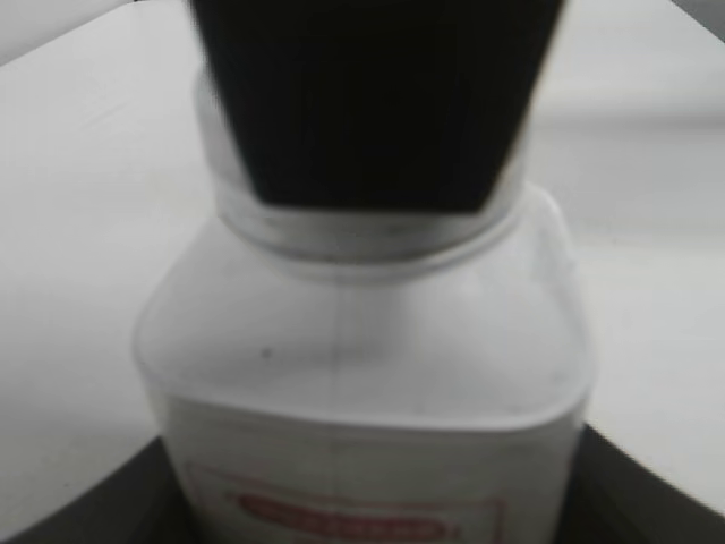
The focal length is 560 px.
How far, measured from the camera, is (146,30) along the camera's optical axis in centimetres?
51.0

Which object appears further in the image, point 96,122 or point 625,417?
point 96,122

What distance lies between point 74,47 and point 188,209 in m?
0.315

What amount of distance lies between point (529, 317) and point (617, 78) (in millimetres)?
236

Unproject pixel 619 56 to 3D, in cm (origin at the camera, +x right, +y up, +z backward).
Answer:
(17.6, 13.5, -38.5)

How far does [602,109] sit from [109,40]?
1.338 feet

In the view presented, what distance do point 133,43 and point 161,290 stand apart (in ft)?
1.153

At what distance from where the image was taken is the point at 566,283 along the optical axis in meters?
0.201

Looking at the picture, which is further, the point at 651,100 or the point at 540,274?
the point at 651,100

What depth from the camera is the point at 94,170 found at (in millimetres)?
295

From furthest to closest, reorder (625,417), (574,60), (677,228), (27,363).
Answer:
(574,60) > (677,228) > (27,363) > (625,417)

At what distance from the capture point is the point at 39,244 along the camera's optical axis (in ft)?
0.795

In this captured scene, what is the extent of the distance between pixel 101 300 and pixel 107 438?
0.213ft

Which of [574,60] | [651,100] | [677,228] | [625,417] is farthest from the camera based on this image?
[574,60]

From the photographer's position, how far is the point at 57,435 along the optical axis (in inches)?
6.39

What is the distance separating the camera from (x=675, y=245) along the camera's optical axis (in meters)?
0.215

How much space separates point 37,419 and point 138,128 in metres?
0.212

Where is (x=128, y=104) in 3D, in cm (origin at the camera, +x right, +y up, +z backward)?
(-15.3, 9.7, -36.7)

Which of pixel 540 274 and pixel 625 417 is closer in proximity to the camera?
pixel 625 417

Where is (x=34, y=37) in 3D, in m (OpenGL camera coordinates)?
(-0.294, 0.193, -0.504)

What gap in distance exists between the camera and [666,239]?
0.218 metres

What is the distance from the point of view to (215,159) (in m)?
0.294

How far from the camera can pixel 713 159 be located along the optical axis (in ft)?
0.866
